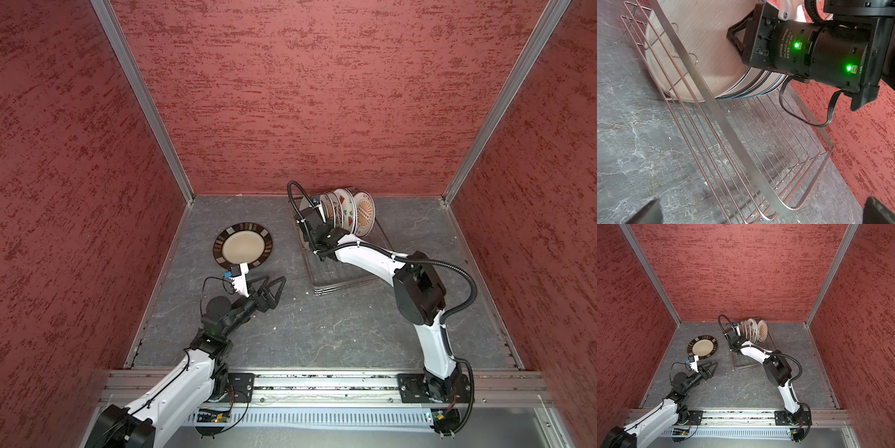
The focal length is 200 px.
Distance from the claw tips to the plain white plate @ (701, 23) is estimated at 11.8 inches.
